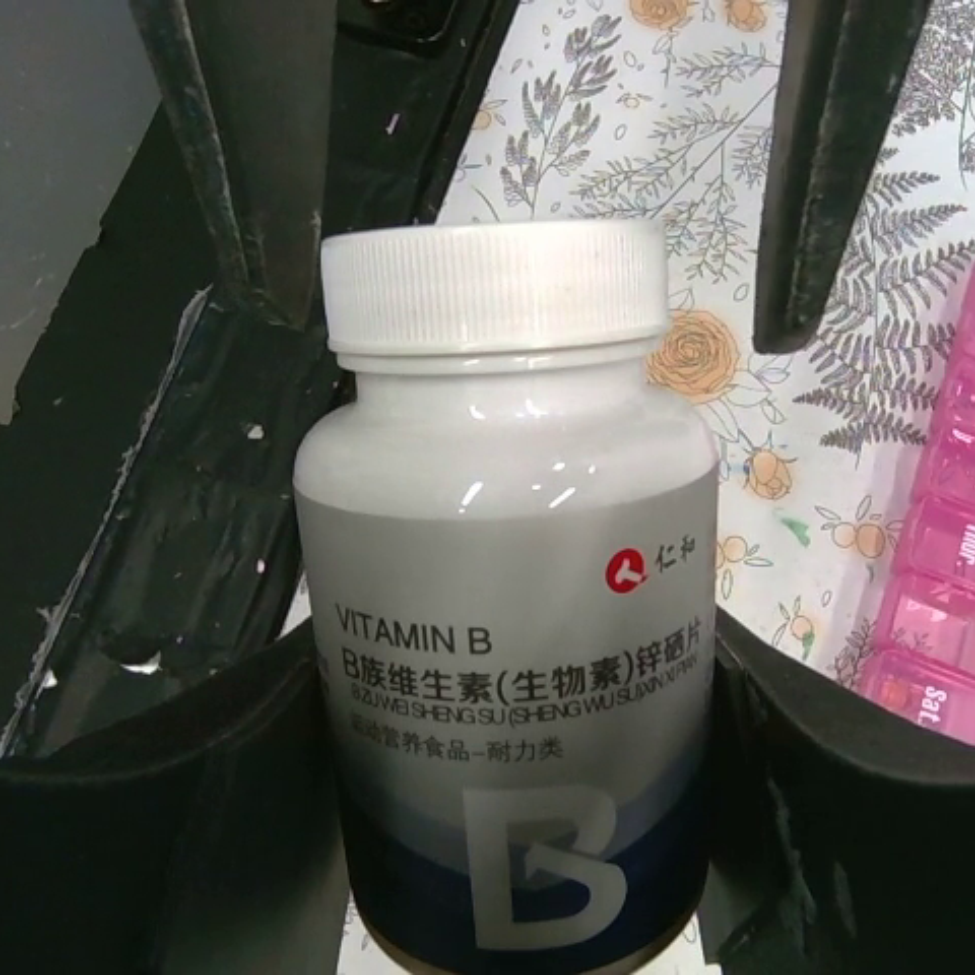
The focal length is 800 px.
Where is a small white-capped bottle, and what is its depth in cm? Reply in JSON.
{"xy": [506, 502], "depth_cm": 7.4}
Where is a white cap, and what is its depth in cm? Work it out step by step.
Pixel: (557, 283)
Edges: (326, 296), (665, 280)
Apparent size = √((665 − 326)² + (296 − 280)²) = 339 px
Real size ≈ 3.5 cm
Distance from the camera = focal length × real size / apparent size = 800 × 3.5 / 339 = 8.3 cm
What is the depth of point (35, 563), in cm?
28.6
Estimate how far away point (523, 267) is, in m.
0.074
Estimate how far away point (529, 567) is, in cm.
7.5
